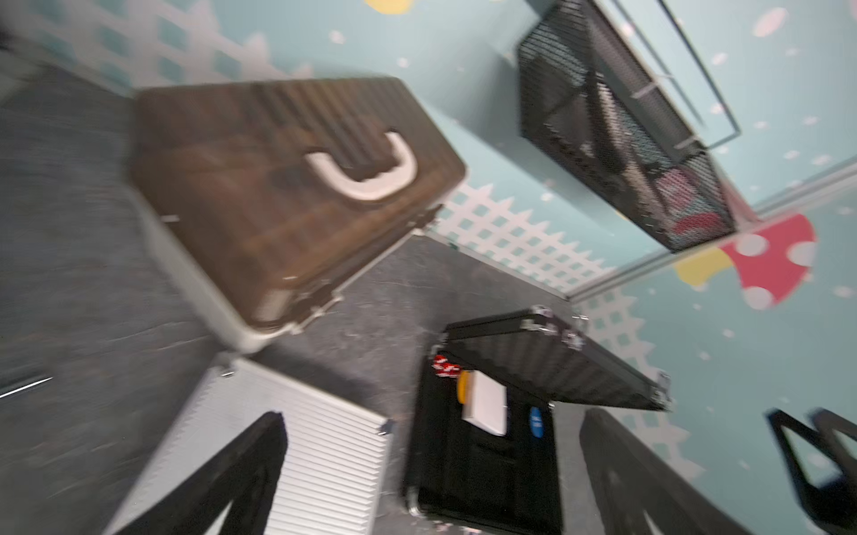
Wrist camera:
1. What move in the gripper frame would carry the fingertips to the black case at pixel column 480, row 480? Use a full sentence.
In the end effector's own frame, reaching the black case at pixel column 480, row 480 takes a move of 71 mm right, 396 mm down and 200 mm forward.
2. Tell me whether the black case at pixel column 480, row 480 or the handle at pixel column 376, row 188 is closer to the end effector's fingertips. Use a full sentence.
The hand is nearer to either the black case at pixel column 480, row 480 or the handle at pixel column 376, row 188, and that one is the handle.
